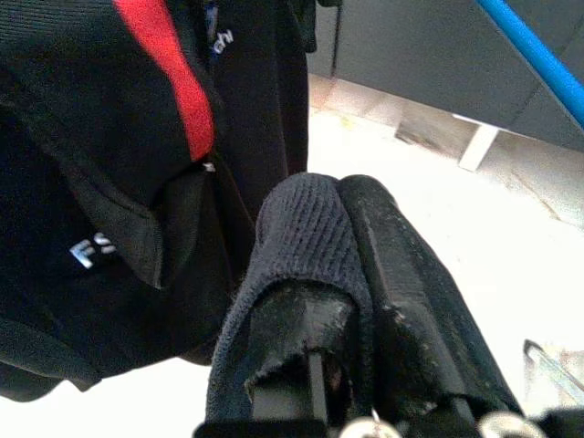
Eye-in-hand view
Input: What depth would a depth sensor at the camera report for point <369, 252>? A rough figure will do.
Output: About 6 cm from the camera.
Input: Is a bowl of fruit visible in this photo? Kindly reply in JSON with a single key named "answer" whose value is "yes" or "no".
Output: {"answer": "no"}
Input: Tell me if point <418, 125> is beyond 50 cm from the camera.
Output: yep
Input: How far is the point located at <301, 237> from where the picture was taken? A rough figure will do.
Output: Roughly 6 cm from the viewpoint.
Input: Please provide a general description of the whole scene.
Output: A black fabric item resembling a bag, with a red stripe and white lettering, occupies the left side above a bright, pale floor. Dark, soft-looking objects, one with a ribbed texture, are at the lower centre. Grey panels stand in the background, and a blue bar crosses the upper right corner.
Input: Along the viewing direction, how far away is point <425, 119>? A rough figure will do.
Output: About 101 cm from the camera.
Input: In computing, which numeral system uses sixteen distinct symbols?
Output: The hexadecimal system
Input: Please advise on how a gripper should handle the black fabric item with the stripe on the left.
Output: It should take a firm hold of a fold of the fabric and lift slowly, as the material is soft and may shift.
